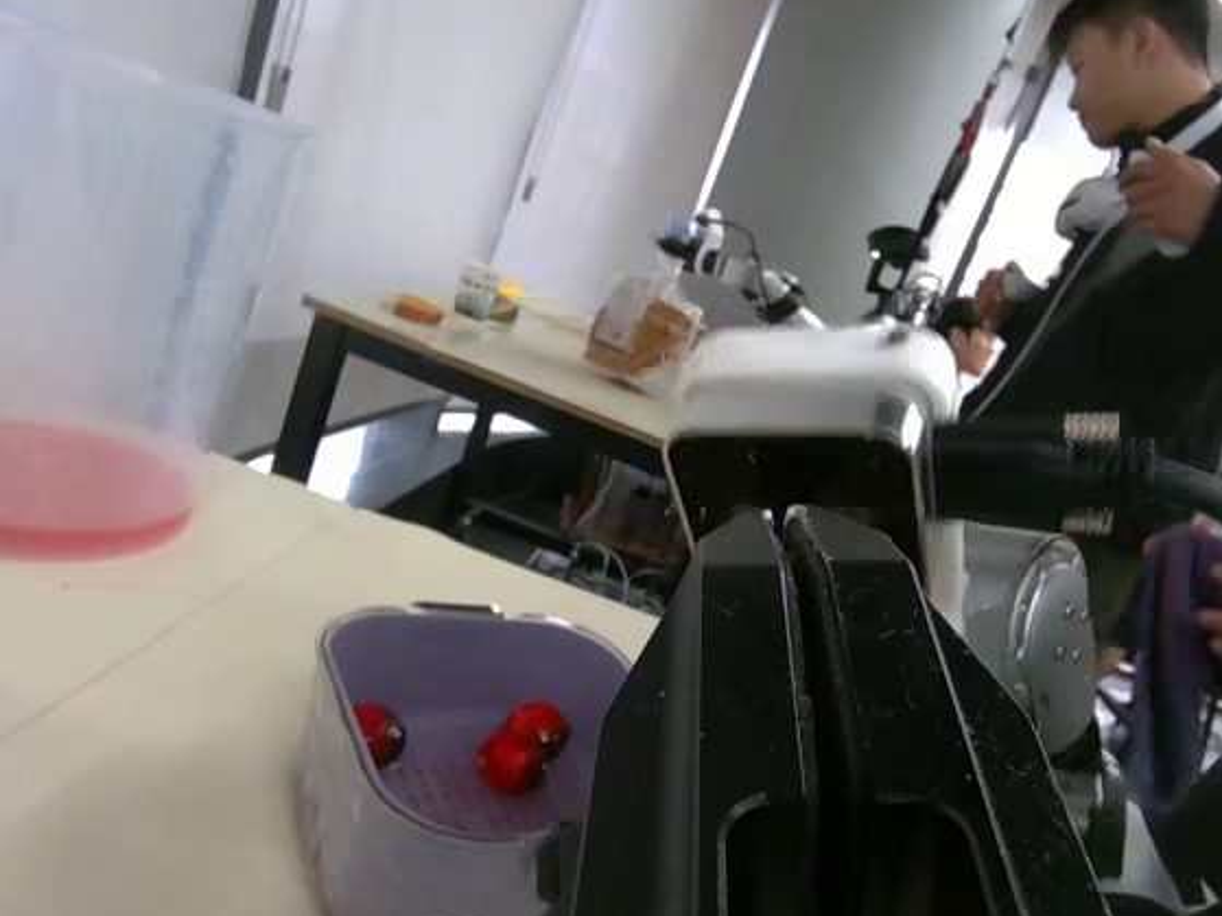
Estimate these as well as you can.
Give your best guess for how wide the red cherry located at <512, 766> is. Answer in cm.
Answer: roughly 3.1 cm
